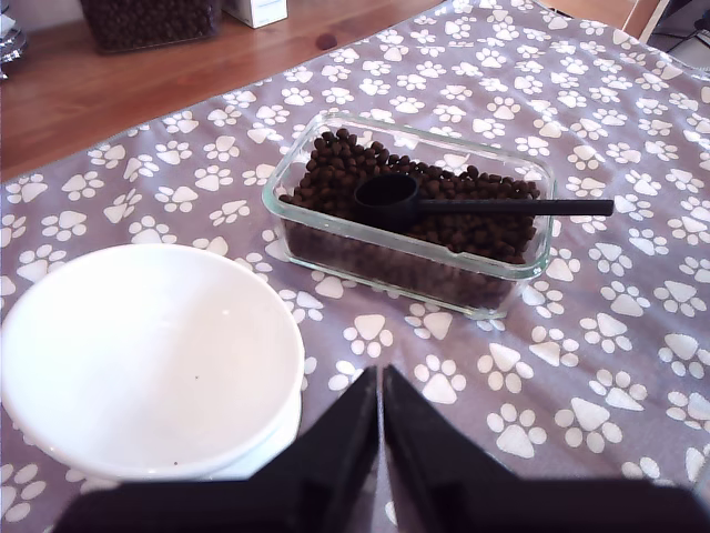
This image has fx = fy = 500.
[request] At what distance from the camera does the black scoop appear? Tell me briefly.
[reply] 35.3 centimeters or so.
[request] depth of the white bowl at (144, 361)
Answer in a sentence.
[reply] The white bowl at (144, 361) sits about 26.2 centimeters away.
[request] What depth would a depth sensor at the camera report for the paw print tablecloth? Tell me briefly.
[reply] About 32.2 centimeters from the camera.
